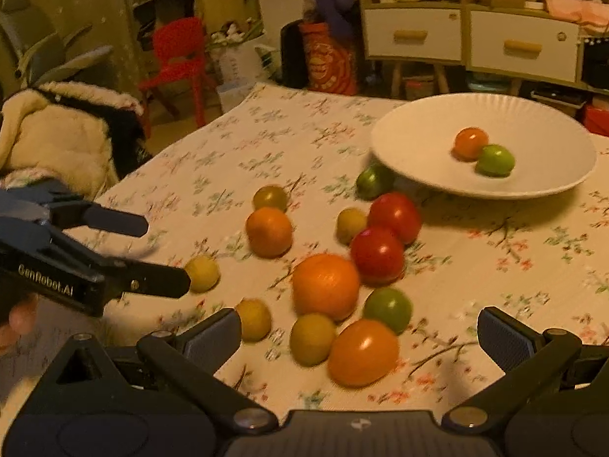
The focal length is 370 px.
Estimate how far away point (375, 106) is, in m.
0.48
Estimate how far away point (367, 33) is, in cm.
122.0
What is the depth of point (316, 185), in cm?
34.3
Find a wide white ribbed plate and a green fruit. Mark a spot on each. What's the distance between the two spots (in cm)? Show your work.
Wide white ribbed plate: pixel (554, 151), depth ≈ 30.7 cm
Green fruit: pixel (387, 305), depth ≈ 19.7 cm
Offset in the image plane ≈ 20.4 cm
Depth offset = 30.7 - 19.7 = 11.0 cm
Total distance = sqrt(offset in the image plane^2 + depth offset^2) = sqrt(20.4^2 + 11.0^2) = 23.2 cm
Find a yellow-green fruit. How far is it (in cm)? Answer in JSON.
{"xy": [311, 341], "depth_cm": 18.8}
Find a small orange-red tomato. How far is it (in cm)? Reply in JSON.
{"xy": [470, 143], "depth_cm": 33.0}
